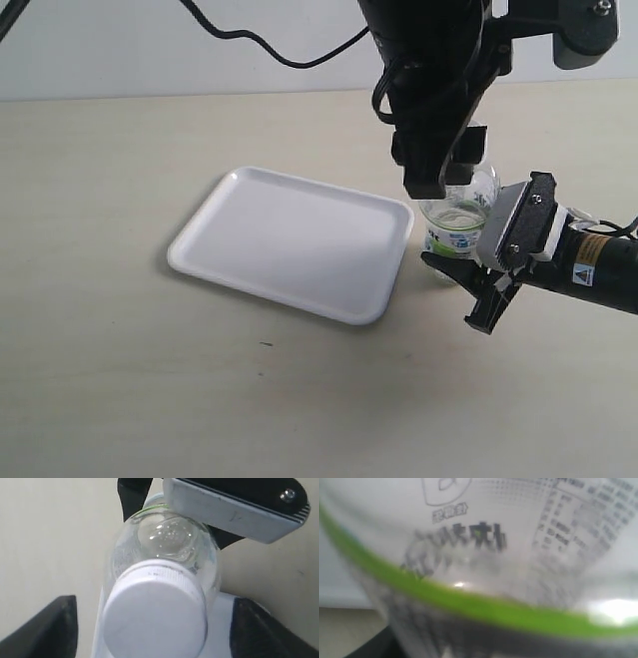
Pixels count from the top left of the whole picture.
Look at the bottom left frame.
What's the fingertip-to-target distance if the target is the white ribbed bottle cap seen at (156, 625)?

About 10 mm

